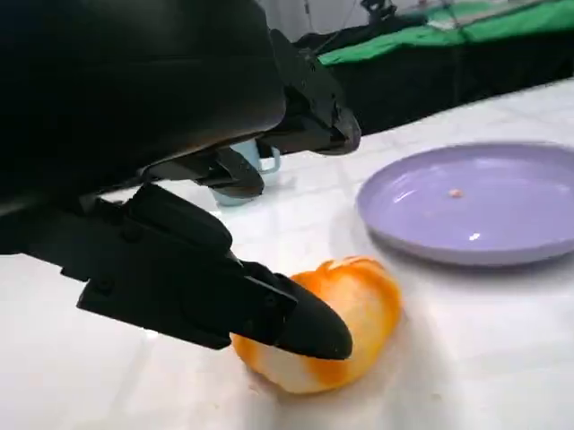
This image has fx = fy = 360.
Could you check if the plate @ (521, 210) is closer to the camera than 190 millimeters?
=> No.
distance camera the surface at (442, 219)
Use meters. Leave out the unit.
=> 0.304
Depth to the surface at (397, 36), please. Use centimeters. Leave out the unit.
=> 83.4
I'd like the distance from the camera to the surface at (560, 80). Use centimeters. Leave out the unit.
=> 80.1
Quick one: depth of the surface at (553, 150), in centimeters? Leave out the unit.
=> 31.3
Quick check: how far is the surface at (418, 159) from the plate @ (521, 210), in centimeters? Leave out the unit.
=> 12.7
